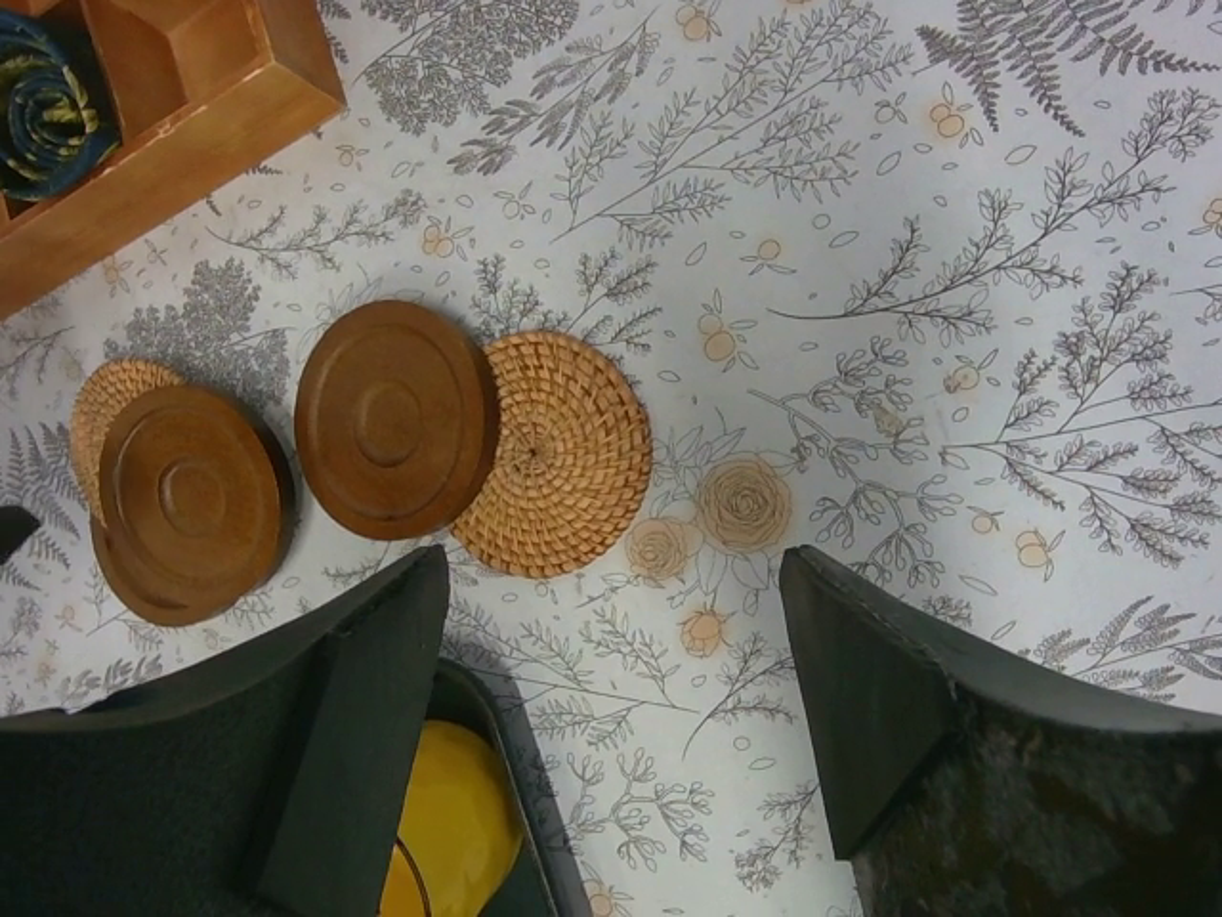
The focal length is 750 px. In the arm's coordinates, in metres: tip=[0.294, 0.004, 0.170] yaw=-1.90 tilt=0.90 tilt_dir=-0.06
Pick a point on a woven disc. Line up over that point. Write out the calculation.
Woven disc: pixel (562, 495)
Where the gripper would land: (749, 507)
Error right in the image ≈ -0.080 m
Error up in the image ≈ 0.004 m
Image right, in the arm's axes = (cos(yaw), sin(yaw)) = (cos(-1.90), sin(-1.90)) = (-0.323, -0.946)
Image up, in the arm's axes = (-sin(yaw), cos(yaw)) = (0.946, -0.323)
Move = error right · image right + error up · image up = -0.080 · (-0.323, -0.946) + 0.004 · (0.946, -0.323) = (0.030, 0.074) m
Target = tip + move = (0.294, 0.004) + (0.030, 0.074) = (0.324, 0.078) m
Length of the move = √(0.030² + 0.074²) = 0.080 m
Lined up before the move (within 0.02 m)? 0.080 ≥ 0.02, so no
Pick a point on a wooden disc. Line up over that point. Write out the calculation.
Wooden disc: pixel (396, 392)
Where the gripper would land: (749, 507)
Error right in the image ≈ -0.158 m
Error up in the image ≈ 0.051 m
Image right, in the arm's axes = (cos(yaw), sin(yaw)) = (cos(-1.90), sin(-1.90)) = (-0.323, -0.946)
Image up, in the arm's axes = (-sin(yaw), cos(yaw)) = (0.946, -0.323)
Move = error right · image right + error up · image up = -0.158 · (-0.323, -0.946) + 0.051 · (0.946, -0.323) = (0.099, 0.133) m
Target = tip + move = (0.294, 0.004) + (0.099, 0.133) = (0.393, 0.137) m
Length of the move = √(0.099² + 0.133²) = 0.166 m
Lined up before the move (within 0.02 m)? 0.166 ≥ 0.02, so no
